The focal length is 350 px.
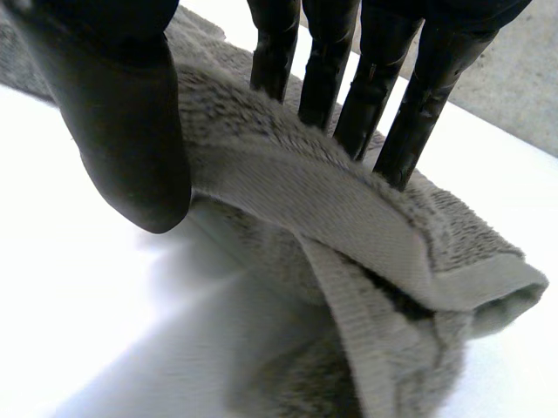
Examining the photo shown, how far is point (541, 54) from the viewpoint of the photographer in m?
0.48

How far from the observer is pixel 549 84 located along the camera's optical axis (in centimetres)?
48.3

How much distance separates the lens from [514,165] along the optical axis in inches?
16.85

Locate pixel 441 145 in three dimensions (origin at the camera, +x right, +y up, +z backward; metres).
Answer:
(0.194, 0.071, -0.399)

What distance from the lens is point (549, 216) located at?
1.119ft

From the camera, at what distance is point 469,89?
0.54m

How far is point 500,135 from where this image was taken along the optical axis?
50.7 centimetres

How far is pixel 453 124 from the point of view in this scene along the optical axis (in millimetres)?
475

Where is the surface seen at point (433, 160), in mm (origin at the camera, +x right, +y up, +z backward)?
(168, 48, -364)

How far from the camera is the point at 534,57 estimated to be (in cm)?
48.2

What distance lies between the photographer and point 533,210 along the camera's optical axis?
34.1 centimetres

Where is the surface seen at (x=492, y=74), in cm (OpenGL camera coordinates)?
(32.9, 20.1, -51.8)

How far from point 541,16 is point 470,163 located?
0.26 metres
